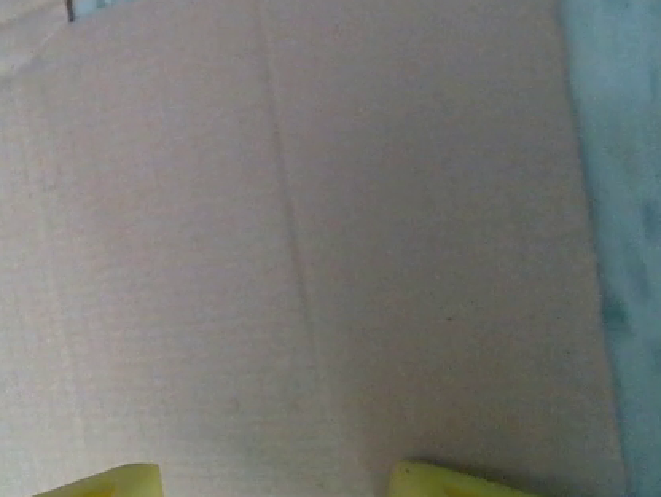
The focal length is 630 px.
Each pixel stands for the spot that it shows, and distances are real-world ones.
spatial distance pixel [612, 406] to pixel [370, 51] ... 5.9 centimeters
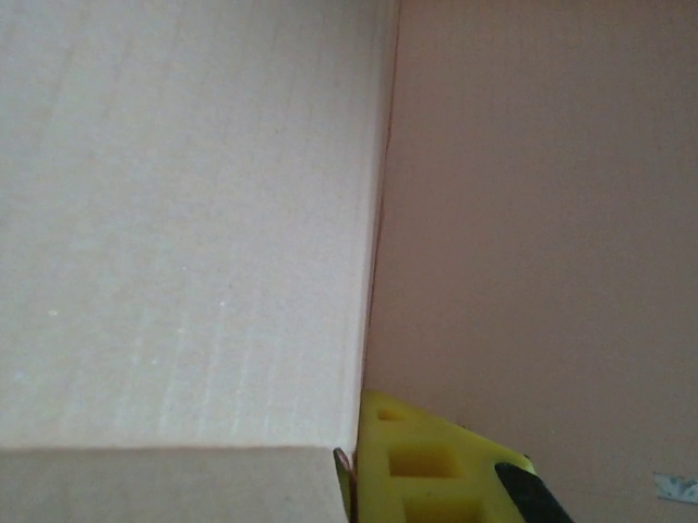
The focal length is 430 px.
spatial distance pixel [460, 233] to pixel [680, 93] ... 7.4 centimeters
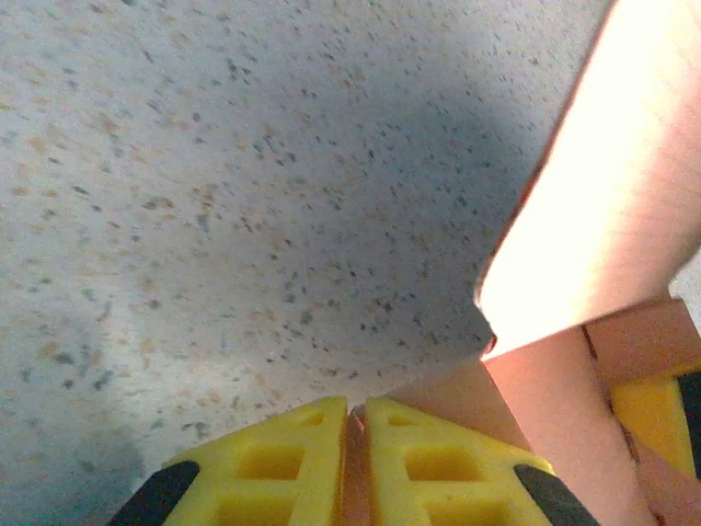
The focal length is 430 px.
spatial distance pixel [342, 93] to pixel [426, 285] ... 6.9 centimeters
